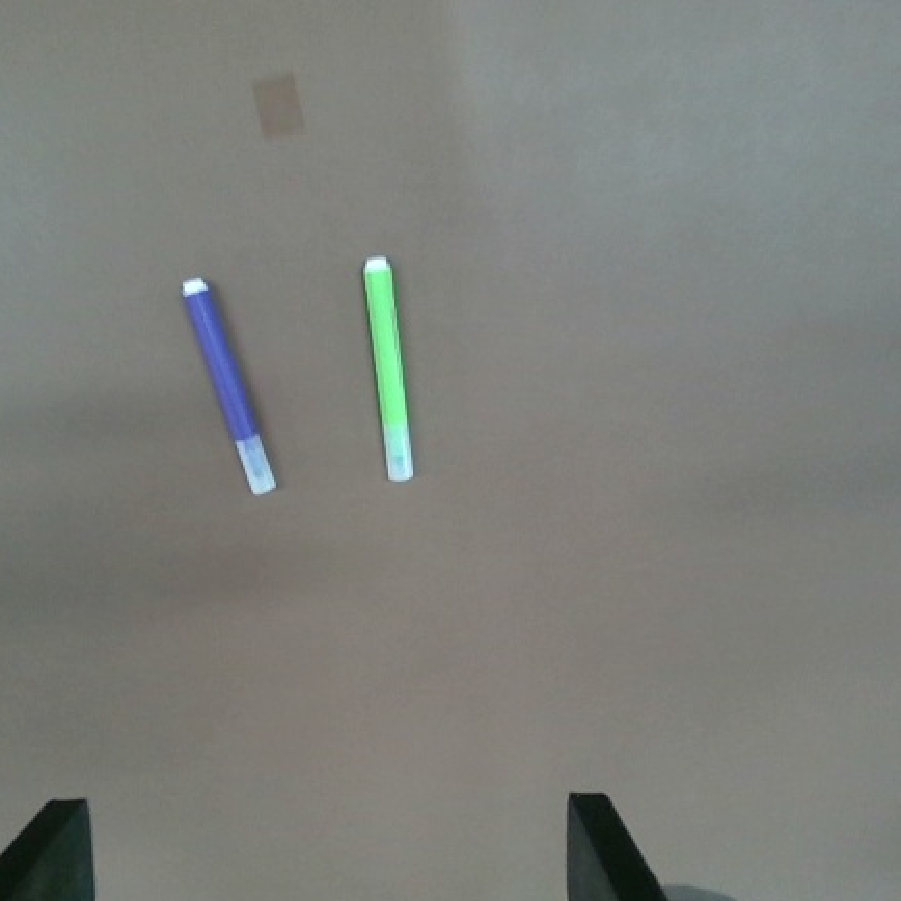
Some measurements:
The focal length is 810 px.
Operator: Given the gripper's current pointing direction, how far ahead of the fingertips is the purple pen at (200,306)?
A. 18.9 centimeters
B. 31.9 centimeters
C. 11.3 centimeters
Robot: B
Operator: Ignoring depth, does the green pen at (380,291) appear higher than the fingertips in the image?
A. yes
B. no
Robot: A
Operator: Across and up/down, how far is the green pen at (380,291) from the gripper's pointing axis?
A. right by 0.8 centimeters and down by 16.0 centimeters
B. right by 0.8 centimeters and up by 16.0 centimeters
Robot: B
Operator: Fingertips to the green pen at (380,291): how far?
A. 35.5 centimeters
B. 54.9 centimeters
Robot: A
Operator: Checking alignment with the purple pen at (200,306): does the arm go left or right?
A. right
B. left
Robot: B
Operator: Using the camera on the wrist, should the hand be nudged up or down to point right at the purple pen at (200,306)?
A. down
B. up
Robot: B
